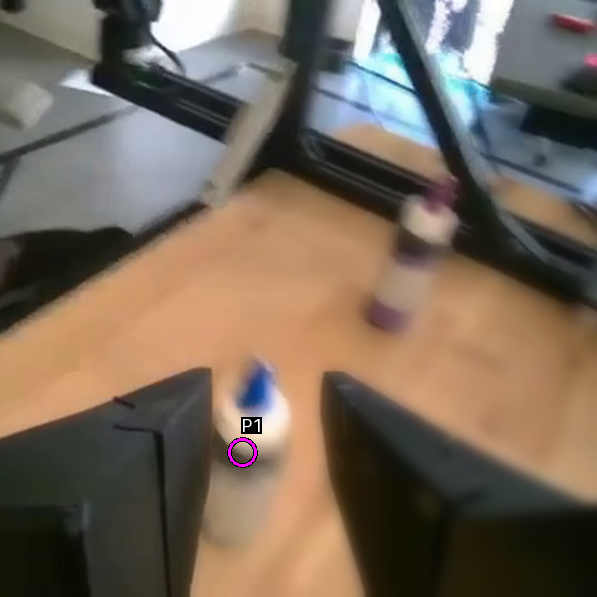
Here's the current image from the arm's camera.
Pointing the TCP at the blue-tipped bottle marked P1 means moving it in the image down.
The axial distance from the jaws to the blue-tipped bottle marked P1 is 8 cm.
